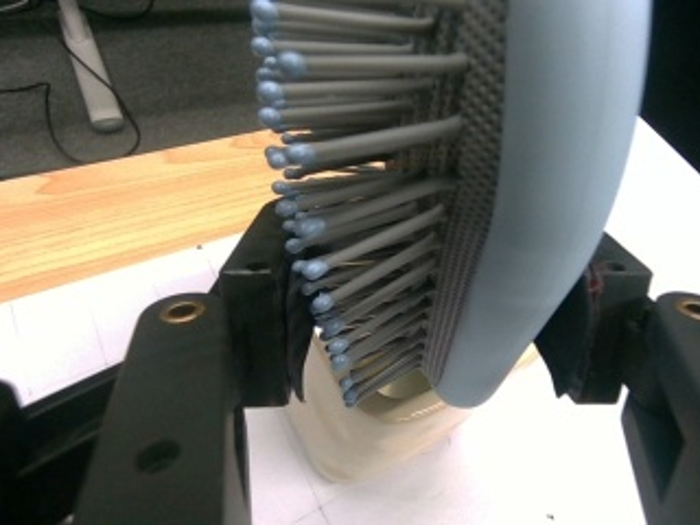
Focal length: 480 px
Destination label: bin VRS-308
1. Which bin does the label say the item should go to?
The label says it should go to bin VRS-308.
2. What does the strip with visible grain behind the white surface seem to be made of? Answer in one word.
Wood
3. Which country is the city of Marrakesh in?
Marrakesh is in Morocco.
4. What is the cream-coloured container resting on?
The cream-coloured container is on a white surface.
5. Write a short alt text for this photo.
A blue-grey hairbrush is held between black gripper jaws above a cream-coloured container on a white surface.
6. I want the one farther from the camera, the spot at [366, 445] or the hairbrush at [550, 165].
The spot at [366, 445]
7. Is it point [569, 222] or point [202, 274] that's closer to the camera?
Point [569, 222]
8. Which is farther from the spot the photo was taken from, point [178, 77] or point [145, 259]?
Point [178, 77]
